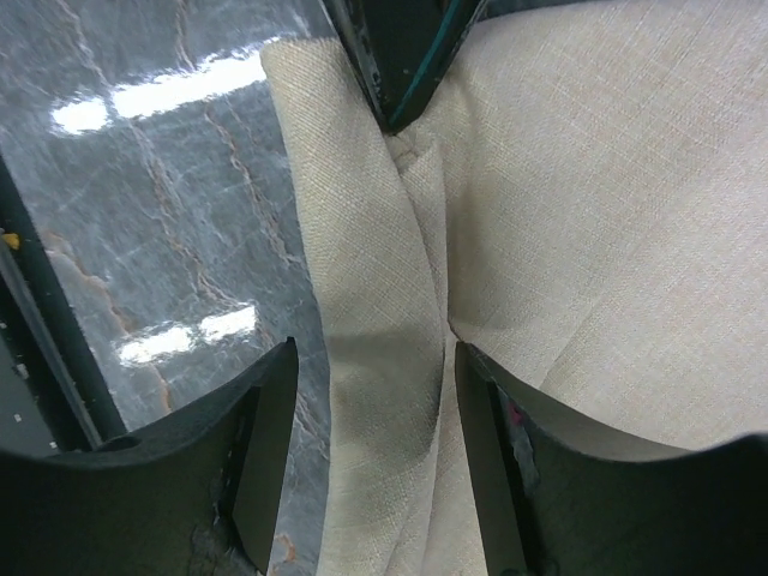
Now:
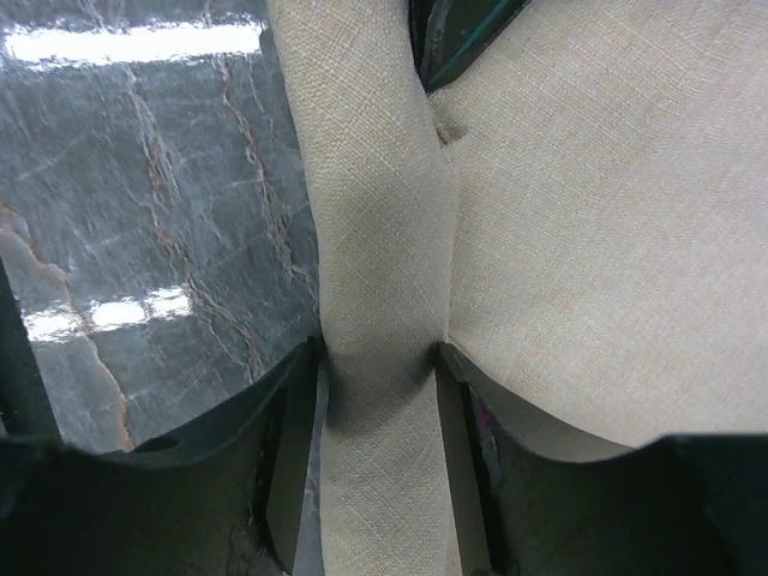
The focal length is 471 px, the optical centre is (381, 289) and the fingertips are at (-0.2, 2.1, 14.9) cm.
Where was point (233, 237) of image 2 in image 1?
[232, 236]
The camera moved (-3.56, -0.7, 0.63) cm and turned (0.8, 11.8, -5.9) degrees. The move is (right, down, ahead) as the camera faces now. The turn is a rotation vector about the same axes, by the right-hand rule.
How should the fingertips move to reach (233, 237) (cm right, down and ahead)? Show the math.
Same point in image 1: (232, 236)
Lens distortion: small
With the camera's turn undone = (232, 236) rotated by (-0.8, -11.8, 5.9) degrees = (123, 216)
Disparity in x = 123 - 233 = -110 px
Pixels from centre = 123 - 381 = -258 px
Depth = (focal length * move right - pixels from centre * move ahead) / disparity = (471 * (-3.56) - (-258) * 0.63) / (-110) = (-1676.76 - (-162.54)) / (-110) = -1514.22 / (-110) = 13.8 cm
Right of the camera = (x - centre x) * depth / focal length = (233 - 381) * 13.8 / 471 = -4.3 cm
Down from the camera = (y - centre y) * depth / focal length = (237 - 289) * 13.8 / 471 = -1.5 cm
Offset = (right, down, depth) - fingertips = (-4.3, -1.5, 13.8) - (-0.2, 2.1, 14.9) = (-4.1, -3.6, -1.1) cm
Between the fingers? no
